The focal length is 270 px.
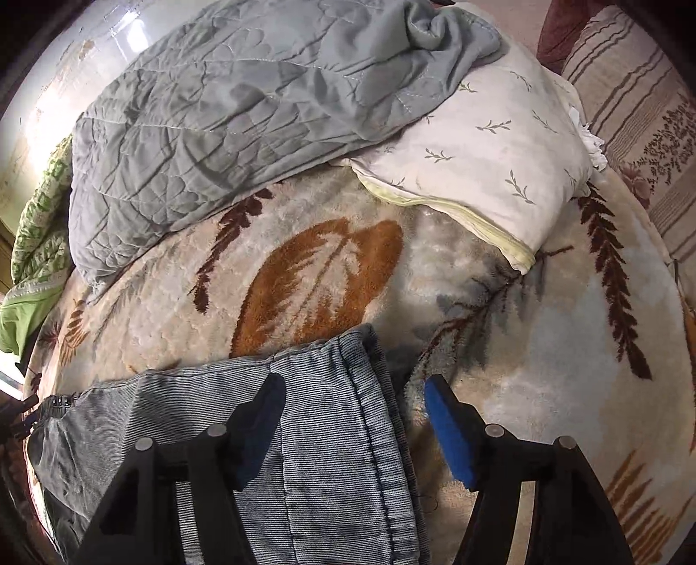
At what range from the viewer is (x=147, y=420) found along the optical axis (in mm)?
136

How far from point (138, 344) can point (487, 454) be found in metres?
0.299

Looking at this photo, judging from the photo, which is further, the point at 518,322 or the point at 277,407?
the point at 518,322

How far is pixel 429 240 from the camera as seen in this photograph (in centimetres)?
17.7

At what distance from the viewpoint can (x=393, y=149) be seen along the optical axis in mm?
206

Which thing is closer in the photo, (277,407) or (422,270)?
(277,407)

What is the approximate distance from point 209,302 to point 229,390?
8.9 cm

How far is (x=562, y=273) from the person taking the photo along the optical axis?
0.456 feet

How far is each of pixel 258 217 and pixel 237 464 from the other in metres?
0.228

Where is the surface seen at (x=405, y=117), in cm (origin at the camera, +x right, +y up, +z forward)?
(4.2, 15.1, 17.1)

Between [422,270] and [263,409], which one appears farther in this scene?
[422,270]

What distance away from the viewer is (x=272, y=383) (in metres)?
0.100

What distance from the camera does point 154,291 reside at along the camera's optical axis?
0.238 meters

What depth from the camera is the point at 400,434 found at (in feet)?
0.393

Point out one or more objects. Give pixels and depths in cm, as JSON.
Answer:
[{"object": "grey quilt", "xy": [217, 130], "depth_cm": 17.0}, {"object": "white pillow", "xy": [478, 152], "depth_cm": 14.4}]

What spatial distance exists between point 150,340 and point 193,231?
0.129 meters

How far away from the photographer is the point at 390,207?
204mm

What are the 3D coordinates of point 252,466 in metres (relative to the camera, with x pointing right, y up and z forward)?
(-0.031, -0.050, 0.069)
